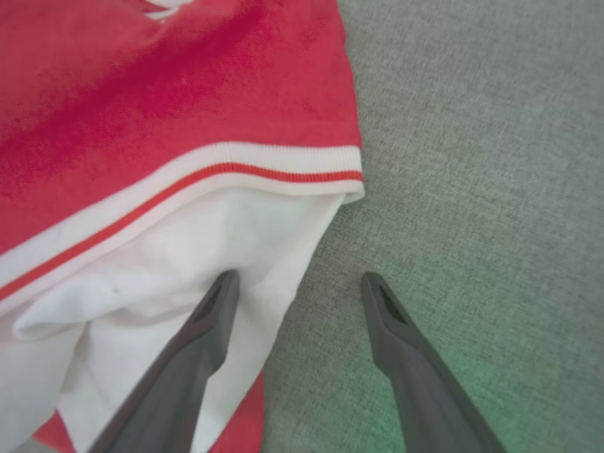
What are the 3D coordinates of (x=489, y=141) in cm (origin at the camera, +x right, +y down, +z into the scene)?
(6.6, -3.0, 11.2)

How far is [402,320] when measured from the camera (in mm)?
83

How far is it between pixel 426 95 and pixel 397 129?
1.6 centimetres

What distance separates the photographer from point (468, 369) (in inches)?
3.75

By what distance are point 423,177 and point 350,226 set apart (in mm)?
31

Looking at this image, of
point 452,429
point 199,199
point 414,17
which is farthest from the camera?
point 414,17

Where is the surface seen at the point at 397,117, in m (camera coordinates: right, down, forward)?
(0.036, -0.041, 0.120)

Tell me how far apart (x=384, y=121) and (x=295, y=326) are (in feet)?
0.28

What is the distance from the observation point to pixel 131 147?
4.57 inches

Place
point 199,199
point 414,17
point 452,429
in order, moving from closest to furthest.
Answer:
point 452,429 → point 199,199 → point 414,17

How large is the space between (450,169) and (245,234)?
0.08 meters

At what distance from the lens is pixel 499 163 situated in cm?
11.0

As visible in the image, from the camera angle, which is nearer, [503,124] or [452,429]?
[452,429]

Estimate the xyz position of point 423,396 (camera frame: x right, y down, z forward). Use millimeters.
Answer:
(25, 35, 62)

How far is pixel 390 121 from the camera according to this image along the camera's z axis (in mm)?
120

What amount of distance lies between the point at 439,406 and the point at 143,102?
0.14 meters

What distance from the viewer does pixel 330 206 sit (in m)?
0.11

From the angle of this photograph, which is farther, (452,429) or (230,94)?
(230,94)

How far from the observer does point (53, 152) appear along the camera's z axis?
117mm

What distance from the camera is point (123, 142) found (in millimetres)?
117

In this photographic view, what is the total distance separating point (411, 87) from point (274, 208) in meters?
0.07

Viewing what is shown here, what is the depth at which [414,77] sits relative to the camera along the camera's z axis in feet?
0.40

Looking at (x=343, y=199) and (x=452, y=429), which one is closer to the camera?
(x=452, y=429)
